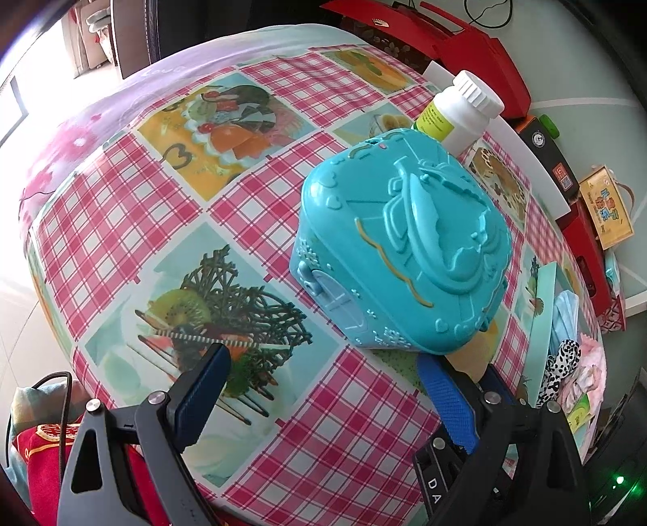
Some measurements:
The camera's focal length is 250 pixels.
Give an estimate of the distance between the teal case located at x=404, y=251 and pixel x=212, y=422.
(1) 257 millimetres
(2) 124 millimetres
2
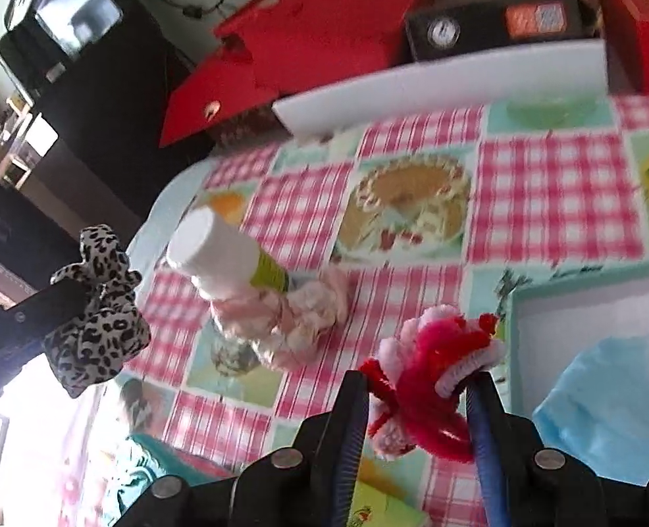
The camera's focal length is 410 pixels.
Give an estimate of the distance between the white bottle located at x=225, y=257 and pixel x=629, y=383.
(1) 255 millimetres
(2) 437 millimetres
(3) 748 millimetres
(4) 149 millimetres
1
